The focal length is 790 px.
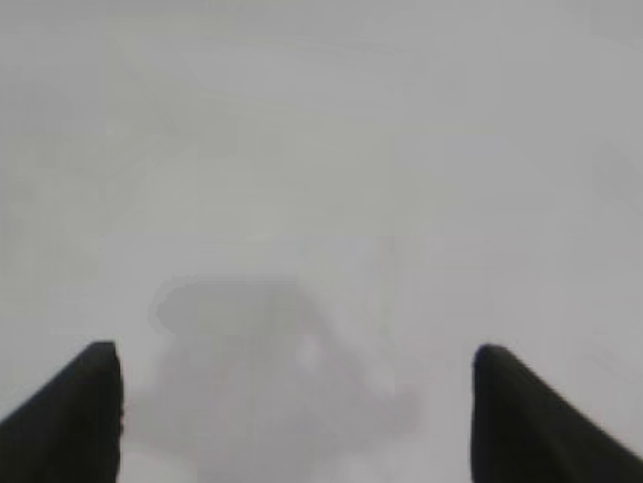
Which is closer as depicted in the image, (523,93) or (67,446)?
(67,446)

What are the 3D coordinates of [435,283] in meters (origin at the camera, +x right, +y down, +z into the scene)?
(0.069, 0.025, 0.480)

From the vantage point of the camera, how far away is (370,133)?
49.0 centimetres

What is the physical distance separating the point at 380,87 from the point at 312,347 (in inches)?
6.60

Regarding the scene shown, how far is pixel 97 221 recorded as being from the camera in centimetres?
46.2

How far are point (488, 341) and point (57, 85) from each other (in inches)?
11.82

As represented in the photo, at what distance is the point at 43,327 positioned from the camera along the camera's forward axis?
0.450m

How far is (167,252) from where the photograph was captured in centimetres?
46.4

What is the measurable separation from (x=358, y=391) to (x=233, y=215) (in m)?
0.126

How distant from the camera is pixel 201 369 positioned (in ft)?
1.498

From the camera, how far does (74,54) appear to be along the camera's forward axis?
0.475 metres

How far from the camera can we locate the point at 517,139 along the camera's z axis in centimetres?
50.0

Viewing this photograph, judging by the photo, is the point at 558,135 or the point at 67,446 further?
the point at 558,135

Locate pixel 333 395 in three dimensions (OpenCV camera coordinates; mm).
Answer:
(7, 89, 463)

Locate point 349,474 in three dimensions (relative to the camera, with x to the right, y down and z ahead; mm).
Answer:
(15, 131, 458)

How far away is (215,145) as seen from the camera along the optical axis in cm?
47.7

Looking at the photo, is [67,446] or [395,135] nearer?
[67,446]

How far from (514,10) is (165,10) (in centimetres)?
22.5

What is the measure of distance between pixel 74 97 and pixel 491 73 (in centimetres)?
26.1

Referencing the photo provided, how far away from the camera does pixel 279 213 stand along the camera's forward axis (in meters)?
0.475

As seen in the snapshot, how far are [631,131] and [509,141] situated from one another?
80 millimetres
